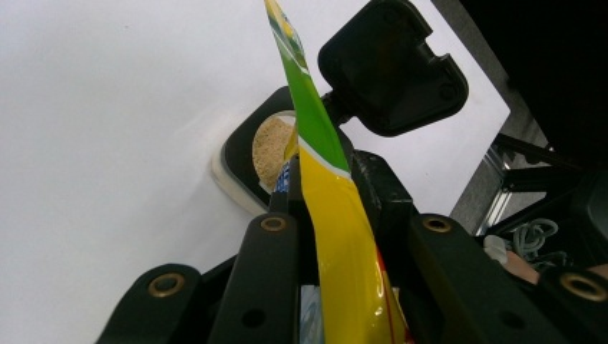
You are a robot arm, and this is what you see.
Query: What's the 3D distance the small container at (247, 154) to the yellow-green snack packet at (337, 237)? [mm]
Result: 121
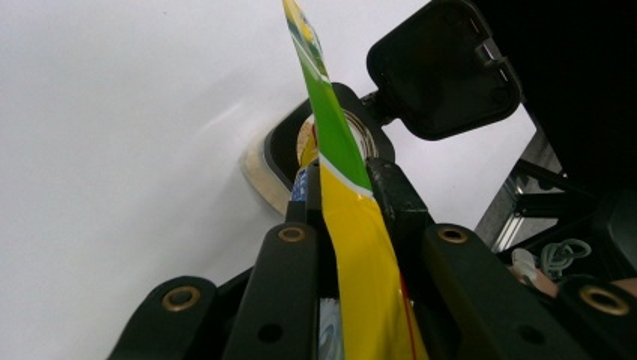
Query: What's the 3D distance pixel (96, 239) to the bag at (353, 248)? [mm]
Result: 207
